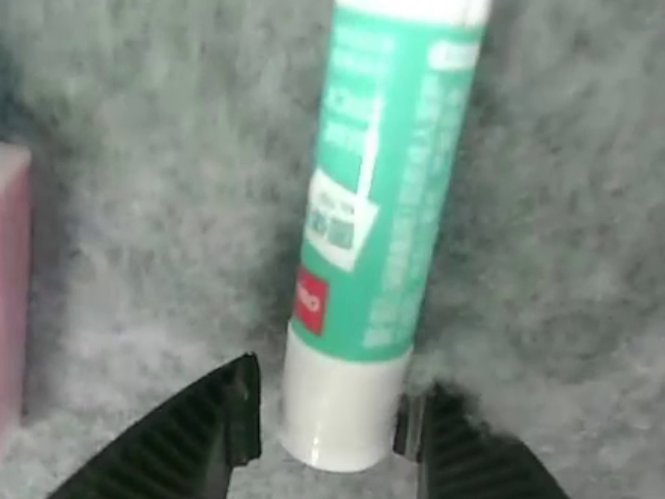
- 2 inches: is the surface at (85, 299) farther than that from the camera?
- Yes.
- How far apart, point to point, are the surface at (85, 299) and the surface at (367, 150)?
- 2.3 inches.
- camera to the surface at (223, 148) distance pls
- 4.2 inches.
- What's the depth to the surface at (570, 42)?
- 4.0 inches.
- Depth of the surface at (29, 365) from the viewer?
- 4.9 inches.
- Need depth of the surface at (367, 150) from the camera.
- 3.6 inches.
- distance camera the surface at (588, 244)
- 4.4 inches.
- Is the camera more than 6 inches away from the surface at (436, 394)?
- No.
